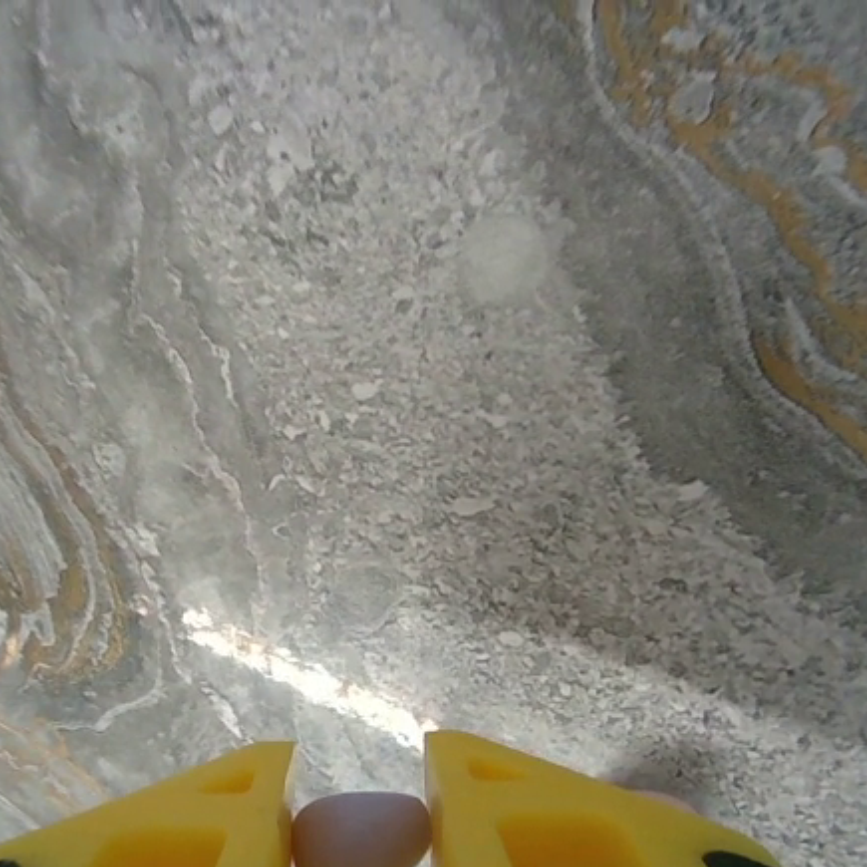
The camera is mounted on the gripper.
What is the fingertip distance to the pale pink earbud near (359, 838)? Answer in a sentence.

The gap between the jaw tips and the pale pink earbud near (359, 838) is about 0.7 cm.

